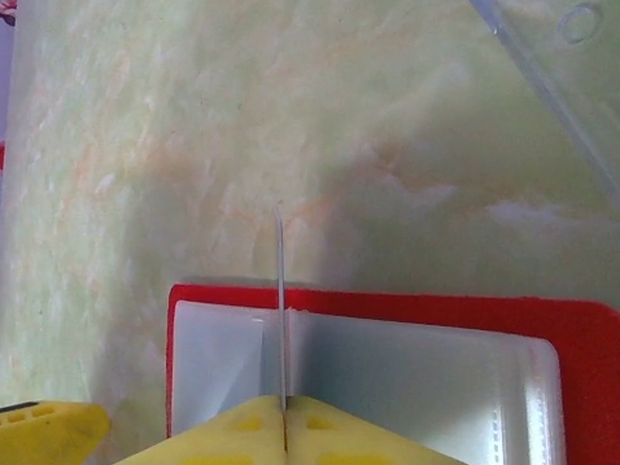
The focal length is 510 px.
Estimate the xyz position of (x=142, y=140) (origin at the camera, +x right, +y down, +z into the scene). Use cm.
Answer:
(-8.2, -4.5, 24.1)

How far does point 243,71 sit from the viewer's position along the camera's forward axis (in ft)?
0.59

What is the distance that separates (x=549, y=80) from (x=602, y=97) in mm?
11

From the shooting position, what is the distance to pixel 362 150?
13.6 cm

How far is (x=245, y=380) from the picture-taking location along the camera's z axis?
0.15 metres

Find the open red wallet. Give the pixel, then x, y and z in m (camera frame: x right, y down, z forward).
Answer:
[590, 355], at (0.048, 0.021, 0.089)

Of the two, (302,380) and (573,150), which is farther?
(302,380)

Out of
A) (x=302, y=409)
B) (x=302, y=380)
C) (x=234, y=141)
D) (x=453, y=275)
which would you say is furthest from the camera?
(x=234, y=141)

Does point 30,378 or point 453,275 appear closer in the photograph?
point 453,275

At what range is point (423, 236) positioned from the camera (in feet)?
0.40

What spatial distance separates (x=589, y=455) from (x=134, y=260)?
0.20 meters

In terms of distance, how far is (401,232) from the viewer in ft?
0.41

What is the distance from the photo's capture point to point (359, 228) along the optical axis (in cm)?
13.5

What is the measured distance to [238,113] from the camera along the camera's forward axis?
181 millimetres

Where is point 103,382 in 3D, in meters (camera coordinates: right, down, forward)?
(-0.109, 0.080, 0.260)

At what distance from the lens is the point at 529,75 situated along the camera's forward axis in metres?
0.10

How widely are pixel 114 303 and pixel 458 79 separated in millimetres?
206

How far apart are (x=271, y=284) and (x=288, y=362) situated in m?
0.03
